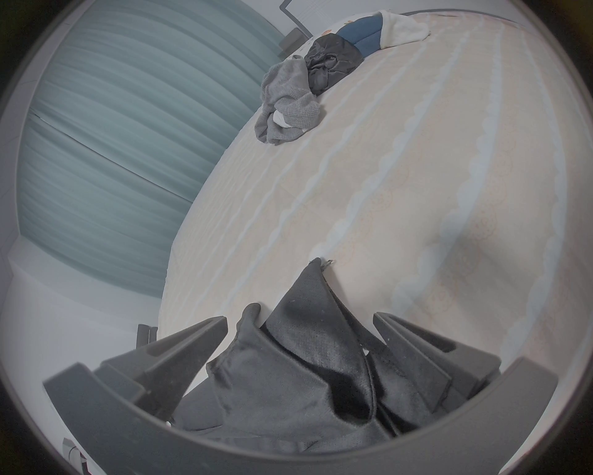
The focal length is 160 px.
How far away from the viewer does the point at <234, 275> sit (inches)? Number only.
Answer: 9.3
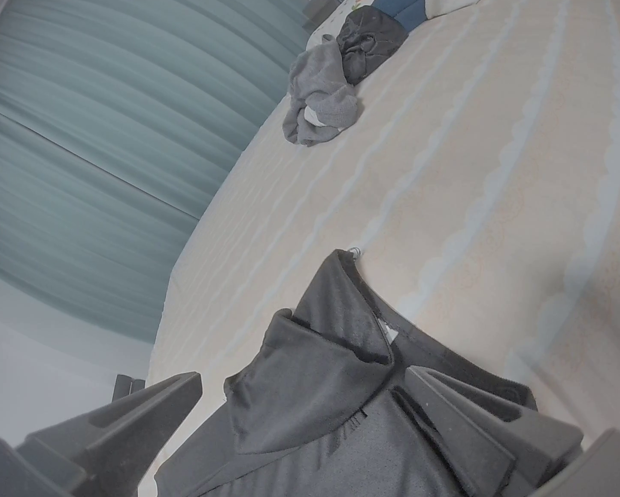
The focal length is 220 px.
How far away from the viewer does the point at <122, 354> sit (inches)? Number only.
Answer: 71.4
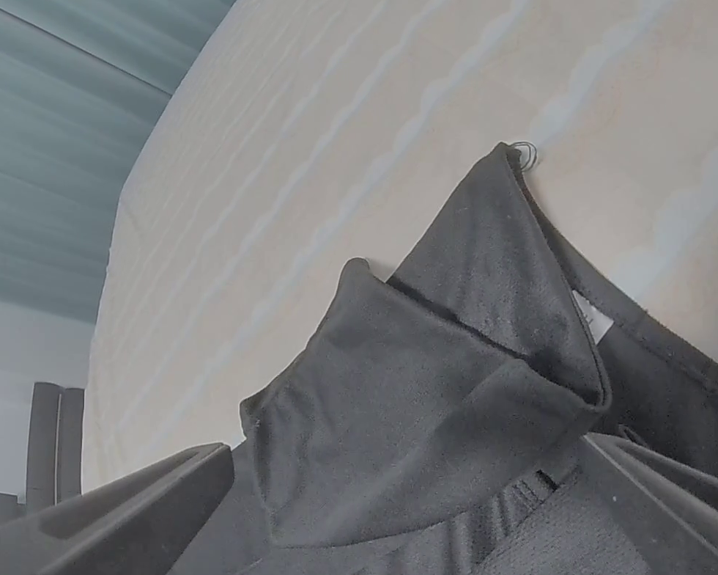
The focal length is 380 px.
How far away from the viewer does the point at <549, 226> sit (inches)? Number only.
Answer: 5.6
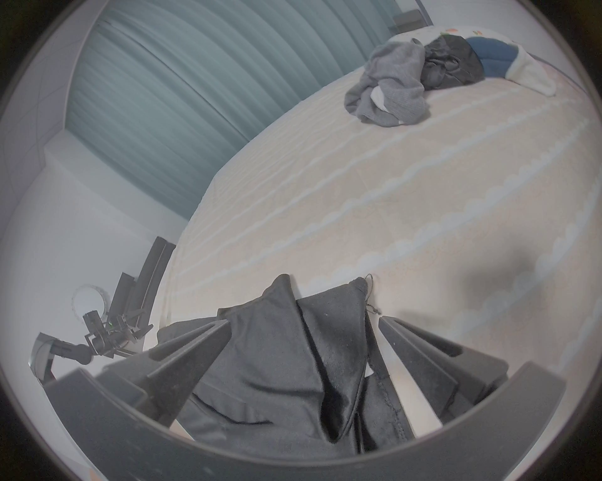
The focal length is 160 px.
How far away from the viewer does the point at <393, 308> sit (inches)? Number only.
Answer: 4.4
